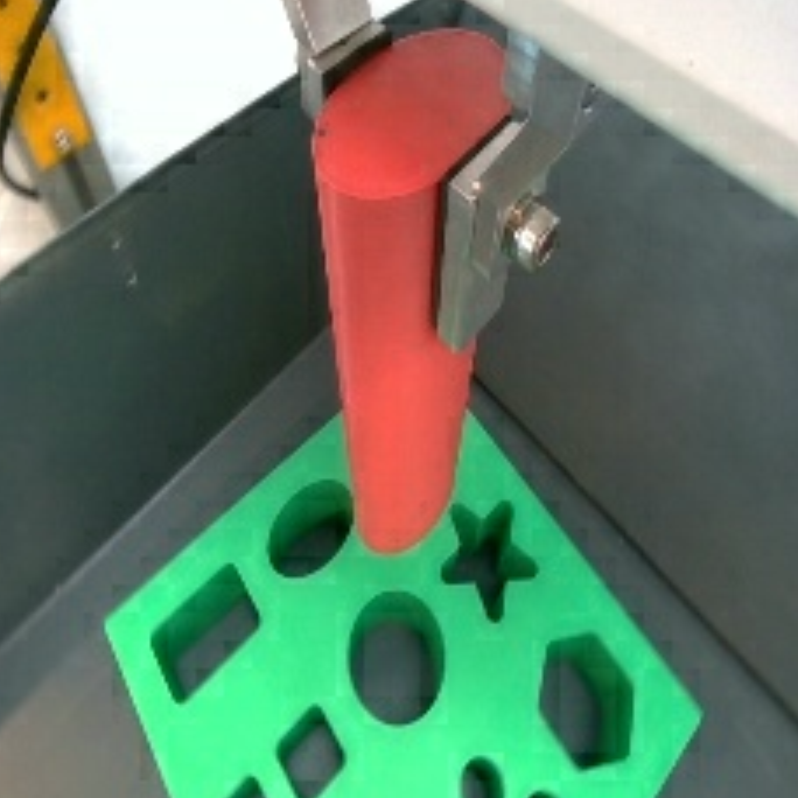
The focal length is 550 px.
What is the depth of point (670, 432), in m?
0.355
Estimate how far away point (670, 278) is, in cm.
35.1
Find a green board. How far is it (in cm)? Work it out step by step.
Location: (299, 694)
Edge pixels: (113, 612), (624, 612)
Apparent size = 624 - 113 = 511 px
Real size ≈ 28.5 cm
Distance from the camera = focal length · real size / apparent size = 550 · 28.5 / 511 = 30.7 cm
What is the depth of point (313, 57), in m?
0.127
